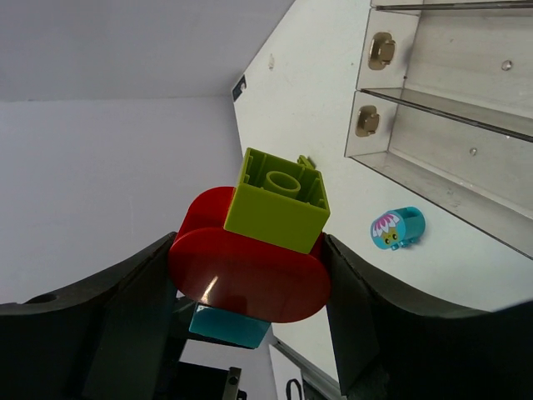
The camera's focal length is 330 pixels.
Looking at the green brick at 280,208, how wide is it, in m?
About 0.031 m.
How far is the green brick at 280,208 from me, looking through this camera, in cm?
Approximately 10.5 cm.
